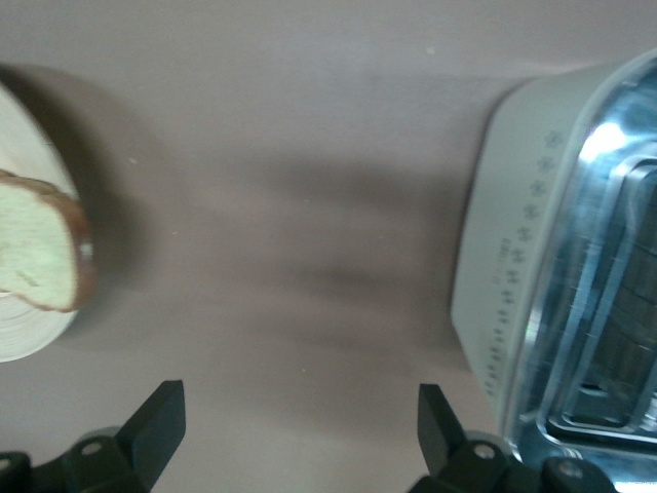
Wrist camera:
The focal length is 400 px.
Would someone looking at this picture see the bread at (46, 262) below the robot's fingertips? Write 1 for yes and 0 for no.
0
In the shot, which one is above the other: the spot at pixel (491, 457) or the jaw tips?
the jaw tips
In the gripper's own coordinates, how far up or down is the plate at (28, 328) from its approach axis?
down: 5.6 cm
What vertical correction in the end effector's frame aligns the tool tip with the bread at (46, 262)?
up: 2.4 cm
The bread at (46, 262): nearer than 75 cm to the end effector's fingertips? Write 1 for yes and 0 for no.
1
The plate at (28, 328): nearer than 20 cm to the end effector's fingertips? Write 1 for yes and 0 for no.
0
